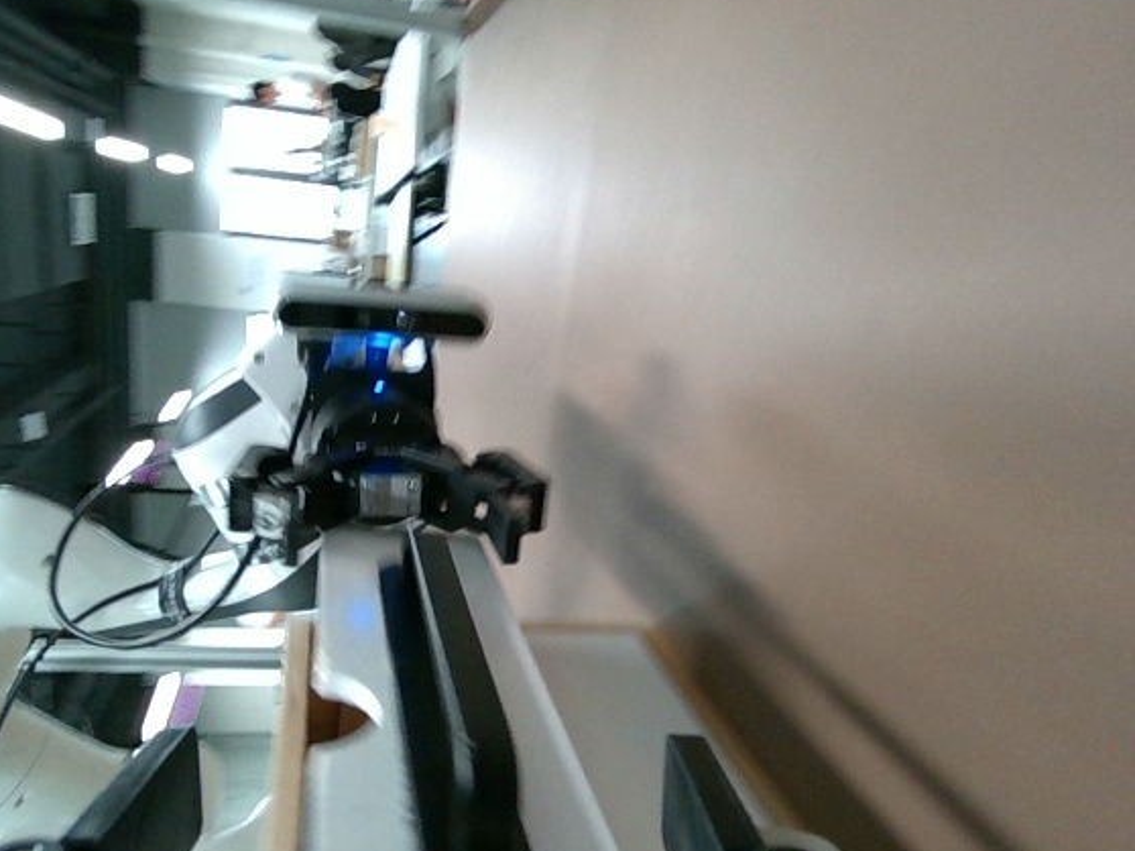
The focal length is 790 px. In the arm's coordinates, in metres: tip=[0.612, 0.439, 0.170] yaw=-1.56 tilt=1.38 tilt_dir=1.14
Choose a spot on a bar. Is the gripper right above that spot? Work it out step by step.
Bar: at (454, 774)
Spot straight below the gripper: (1098, 730)
Offset right in the picture ~ -0.023 m
Offset up in the picture ~ -0.007 m
Picture right, in the arm's axes = (cos(yaw), sin(yaw)) = (cos(-1.56), sin(-1.56)) = (0.011, -1.000)
Picture up, in the arm's axes = (-sin(yaw), cos(yaw)) = (1.000, 0.011)
Move = offset right * picture right + offset up * picture up = -0.023 * (0.011, -1.000) + (-0.007) * (1.000, 0.011) = (-0.007, 0.023) m
New position = tip + move = (0.612, 0.439) + (-0.007, 0.023) = (0.605, 0.462) m
Distance to move = sqrt((-0.007)**2 + 0.023**2) = 0.024 m
Lined up (within 0.02 m)? 0.024 >= 0.02, so no
